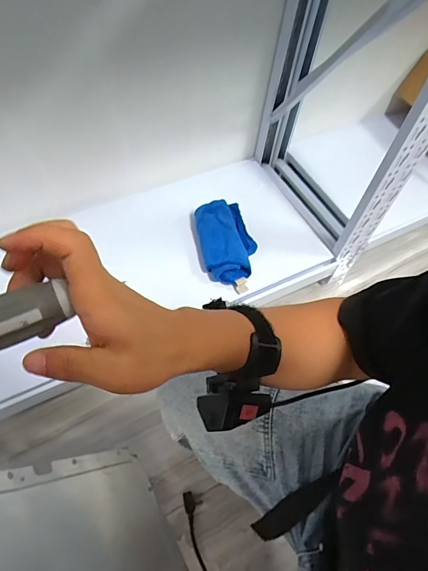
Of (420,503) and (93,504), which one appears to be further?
(93,504)

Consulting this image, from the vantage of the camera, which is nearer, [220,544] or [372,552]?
[372,552]

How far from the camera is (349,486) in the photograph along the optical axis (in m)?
0.379

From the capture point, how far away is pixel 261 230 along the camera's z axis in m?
0.994

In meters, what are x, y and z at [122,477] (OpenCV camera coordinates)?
(-0.159, 0.335, 0.681)

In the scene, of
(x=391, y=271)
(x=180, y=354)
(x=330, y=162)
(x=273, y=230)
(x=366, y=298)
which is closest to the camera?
(x=180, y=354)

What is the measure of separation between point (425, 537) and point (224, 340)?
196mm

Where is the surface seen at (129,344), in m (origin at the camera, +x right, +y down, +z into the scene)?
(-0.050, 0.035, 0.234)

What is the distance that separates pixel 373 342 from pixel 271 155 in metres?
0.923

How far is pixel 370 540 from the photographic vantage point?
0.320 m

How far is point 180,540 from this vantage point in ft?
2.419

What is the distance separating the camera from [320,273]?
3.139 ft

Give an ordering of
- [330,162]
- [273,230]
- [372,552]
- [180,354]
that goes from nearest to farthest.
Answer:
[180,354] → [372,552] → [273,230] → [330,162]

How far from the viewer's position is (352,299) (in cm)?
39.3

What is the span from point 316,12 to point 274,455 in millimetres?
658

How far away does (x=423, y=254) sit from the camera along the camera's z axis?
115.7cm

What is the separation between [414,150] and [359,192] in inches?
27.98

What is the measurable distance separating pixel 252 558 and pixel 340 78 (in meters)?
0.993

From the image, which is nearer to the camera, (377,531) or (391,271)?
(377,531)

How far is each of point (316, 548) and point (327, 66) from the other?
2.712 ft

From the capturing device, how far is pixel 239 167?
1.046 meters

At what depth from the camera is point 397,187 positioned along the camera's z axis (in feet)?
2.672

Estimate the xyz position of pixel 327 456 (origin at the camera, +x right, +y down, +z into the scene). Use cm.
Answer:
(14.4, 21.9, 49.8)
